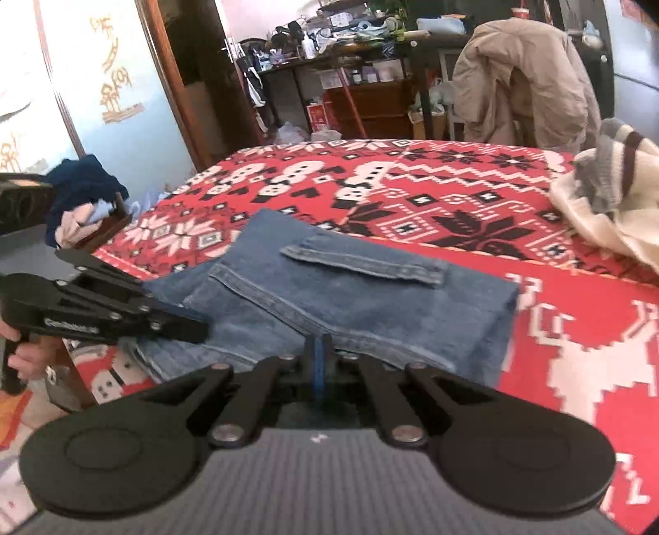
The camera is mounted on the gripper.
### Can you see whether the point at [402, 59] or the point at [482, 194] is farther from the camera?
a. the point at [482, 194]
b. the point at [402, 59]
b.

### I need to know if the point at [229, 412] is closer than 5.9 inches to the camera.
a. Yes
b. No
a.

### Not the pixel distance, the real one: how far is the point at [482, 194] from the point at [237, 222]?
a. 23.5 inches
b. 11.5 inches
b.

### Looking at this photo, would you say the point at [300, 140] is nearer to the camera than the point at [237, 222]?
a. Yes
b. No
b.

